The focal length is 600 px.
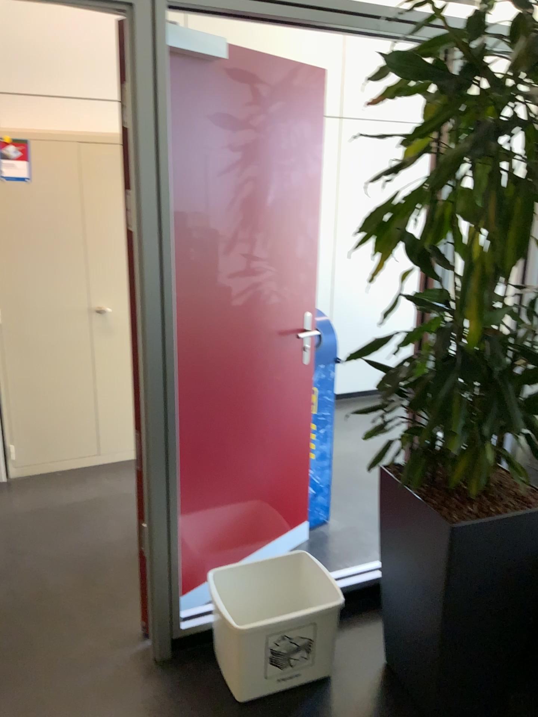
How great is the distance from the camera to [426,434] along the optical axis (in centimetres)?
167

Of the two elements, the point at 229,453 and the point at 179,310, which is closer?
the point at 179,310

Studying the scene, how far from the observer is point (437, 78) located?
1486 millimetres

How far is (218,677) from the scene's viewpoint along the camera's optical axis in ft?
6.78

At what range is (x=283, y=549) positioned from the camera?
8.83 feet

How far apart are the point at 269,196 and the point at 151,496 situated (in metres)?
1.18

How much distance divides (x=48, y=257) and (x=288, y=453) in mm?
1709

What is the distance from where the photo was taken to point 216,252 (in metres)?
2.13

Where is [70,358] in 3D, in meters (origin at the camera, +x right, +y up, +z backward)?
(-1.14, -0.05, -3.44)

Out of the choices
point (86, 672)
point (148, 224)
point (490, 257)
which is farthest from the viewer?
point (86, 672)

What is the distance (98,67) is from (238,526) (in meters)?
2.80

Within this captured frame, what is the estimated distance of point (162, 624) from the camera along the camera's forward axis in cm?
212

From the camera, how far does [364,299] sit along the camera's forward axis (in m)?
4.67

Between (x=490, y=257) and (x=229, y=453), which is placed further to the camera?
(x=229, y=453)

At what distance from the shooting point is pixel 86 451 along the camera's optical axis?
11.9 feet

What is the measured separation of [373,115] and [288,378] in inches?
102

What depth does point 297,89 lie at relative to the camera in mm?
2281

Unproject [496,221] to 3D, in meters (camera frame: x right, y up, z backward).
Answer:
(0.56, 0.31, -1.46)

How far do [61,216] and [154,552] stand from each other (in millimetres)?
1963

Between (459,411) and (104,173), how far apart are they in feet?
8.05

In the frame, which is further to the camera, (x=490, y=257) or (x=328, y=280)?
(x=328, y=280)

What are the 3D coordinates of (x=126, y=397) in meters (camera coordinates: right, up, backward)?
(-0.86, -0.29, -3.65)

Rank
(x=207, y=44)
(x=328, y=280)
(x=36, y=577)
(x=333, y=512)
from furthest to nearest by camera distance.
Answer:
(x=328, y=280) > (x=333, y=512) > (x=36, y=577) > (x=207, y=44)
